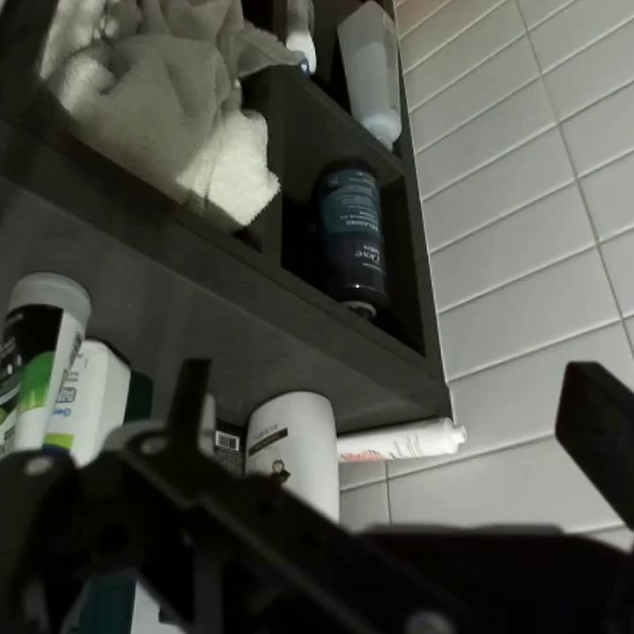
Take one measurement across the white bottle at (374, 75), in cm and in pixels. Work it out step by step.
Physical size ≈ 6.2 cm
Endpoints: (346, 80), (397, 71)
Size in pixels = √((397 − 346)² + (80 − 71)²) = 52 px
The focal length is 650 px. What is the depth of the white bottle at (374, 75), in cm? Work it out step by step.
Distance = focal length × physical size ÷ size in pixels = 650 × 6.2 ÷ 52 = 77.5 cm
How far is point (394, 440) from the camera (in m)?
0.55
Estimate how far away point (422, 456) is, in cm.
58.7
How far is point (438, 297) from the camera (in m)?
0.65
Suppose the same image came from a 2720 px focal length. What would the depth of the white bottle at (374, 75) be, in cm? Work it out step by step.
Distance = focal length × physical size ÷ size in pixels = 2720 × 6.2 ÷ 52 = 324.3 cm
